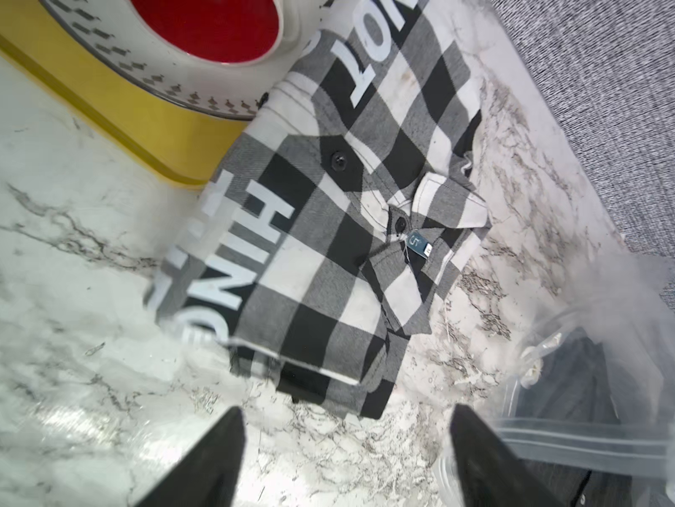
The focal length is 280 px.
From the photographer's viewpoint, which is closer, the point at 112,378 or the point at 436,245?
the point at 112,378

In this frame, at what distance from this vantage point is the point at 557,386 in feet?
1.316

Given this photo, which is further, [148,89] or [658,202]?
[658,202]

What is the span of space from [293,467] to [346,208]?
0.206 m

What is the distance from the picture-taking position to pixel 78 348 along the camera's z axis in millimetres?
179

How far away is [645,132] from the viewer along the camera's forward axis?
0.451 metres

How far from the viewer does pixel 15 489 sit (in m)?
0.165

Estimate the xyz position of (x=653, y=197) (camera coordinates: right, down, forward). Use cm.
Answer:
(59.6, -9.8, 51.7)

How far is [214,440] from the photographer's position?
0.079 m

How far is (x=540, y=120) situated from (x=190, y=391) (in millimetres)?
528

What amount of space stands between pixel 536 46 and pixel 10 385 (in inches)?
25.41

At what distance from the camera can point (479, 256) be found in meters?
0.343

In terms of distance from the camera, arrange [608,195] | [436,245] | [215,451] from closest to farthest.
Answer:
[215,451] < [436,245] < [608,195]

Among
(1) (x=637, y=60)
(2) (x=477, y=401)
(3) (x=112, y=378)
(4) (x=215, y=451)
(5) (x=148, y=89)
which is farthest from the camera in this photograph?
(1) (x=637, y=60)

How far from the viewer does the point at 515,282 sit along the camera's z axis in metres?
0.374

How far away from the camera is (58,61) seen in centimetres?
17.4

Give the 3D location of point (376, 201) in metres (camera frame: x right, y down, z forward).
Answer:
(0.033, -0.040, 0.237)

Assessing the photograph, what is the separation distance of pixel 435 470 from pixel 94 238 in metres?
0.370

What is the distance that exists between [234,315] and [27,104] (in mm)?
166

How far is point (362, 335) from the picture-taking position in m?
0.230

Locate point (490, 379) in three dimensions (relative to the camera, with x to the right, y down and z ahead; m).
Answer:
(0.192, 0.148, 0.348)

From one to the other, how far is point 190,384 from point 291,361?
0.074 meters
